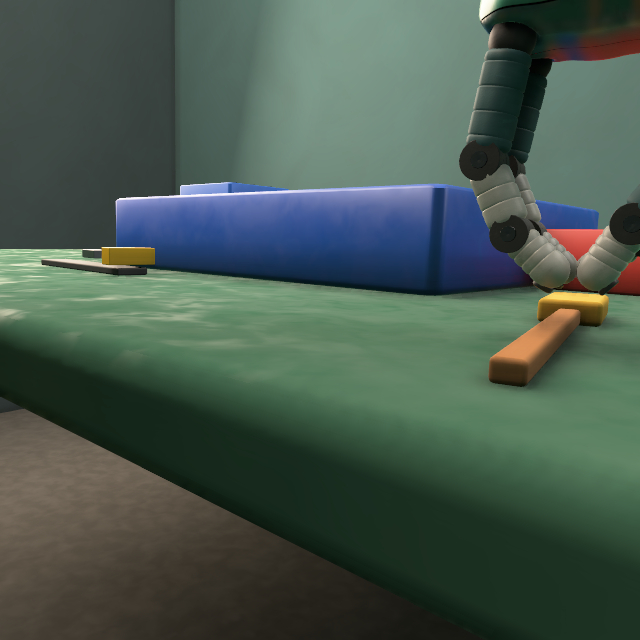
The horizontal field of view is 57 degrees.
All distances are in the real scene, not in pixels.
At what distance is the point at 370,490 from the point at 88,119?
2849 mm

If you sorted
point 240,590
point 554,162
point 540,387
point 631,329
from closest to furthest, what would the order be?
point 540,387
point 631,329
point 240,590
point 554,162

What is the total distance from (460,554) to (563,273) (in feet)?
0.486

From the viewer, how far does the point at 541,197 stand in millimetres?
1780

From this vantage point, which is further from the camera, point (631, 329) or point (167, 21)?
point (167, 21)

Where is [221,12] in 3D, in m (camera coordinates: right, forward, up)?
(-0.444, 2.663, 1.385)

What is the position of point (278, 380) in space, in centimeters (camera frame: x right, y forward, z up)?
(-1.3, 18.6, -1.9)

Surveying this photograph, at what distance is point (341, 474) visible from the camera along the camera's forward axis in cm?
15.4

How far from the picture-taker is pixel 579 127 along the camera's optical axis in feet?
5.551

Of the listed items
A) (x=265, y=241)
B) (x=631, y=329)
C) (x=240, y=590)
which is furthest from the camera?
(x=240, y=590)

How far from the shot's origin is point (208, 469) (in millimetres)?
193

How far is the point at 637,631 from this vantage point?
109 millimetres

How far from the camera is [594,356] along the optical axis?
23.8 centimetres

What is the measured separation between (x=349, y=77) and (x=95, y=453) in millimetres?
1649

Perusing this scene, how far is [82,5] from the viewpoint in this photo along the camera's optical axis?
2.555 metres

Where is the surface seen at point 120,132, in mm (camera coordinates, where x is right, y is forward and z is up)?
(-927, 2749, 872)

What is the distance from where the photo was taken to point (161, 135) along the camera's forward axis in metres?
2.910

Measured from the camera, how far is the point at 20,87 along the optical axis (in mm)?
2406

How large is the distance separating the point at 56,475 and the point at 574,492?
2.014 metres

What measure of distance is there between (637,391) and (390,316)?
0.175m

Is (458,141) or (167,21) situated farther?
(167,21)

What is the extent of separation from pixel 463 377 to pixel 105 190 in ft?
9.198
